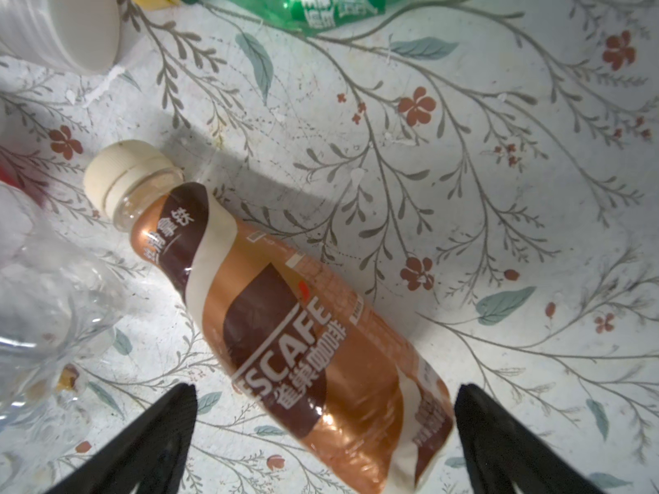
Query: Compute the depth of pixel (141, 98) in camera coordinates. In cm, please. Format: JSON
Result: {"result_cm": 12.2}
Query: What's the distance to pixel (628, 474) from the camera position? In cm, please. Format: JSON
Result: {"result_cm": 18.3}
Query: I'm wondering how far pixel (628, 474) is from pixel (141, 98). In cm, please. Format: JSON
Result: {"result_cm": 34.7}
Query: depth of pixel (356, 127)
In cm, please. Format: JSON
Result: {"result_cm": 12.7}
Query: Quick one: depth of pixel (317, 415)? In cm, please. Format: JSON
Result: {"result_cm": 9.3}
